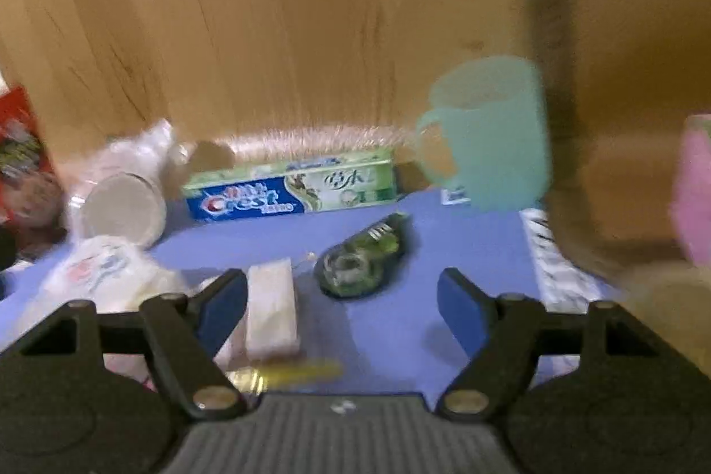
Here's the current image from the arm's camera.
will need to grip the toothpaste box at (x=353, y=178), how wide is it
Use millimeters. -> ~46 millimeters
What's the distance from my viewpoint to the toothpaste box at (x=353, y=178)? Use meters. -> ~0.36 meters
